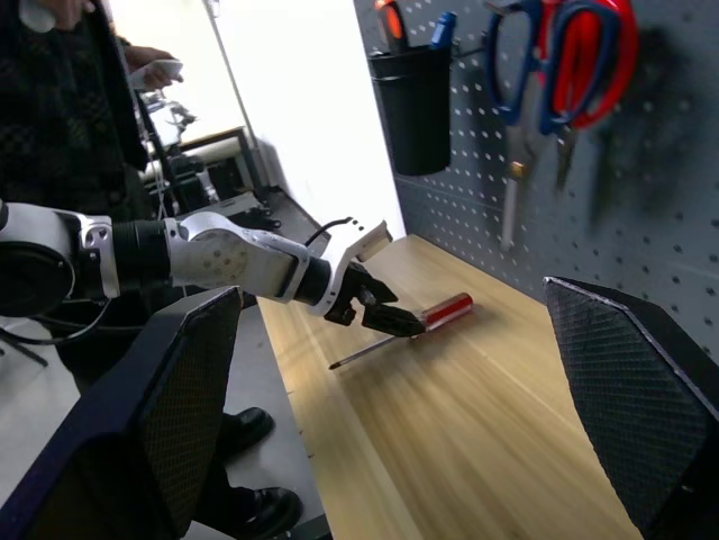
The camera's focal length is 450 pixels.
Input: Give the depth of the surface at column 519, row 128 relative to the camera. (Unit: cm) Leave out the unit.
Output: 40.1
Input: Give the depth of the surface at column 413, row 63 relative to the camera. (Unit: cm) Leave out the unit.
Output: 40.2
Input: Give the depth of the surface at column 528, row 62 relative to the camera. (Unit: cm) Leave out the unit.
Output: 31.3
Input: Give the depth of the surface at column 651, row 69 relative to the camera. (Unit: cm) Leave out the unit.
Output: 26.8
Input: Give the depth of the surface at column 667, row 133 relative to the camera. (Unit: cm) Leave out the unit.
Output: 27.6
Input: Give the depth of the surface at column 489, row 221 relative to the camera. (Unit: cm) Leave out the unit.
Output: 53.5
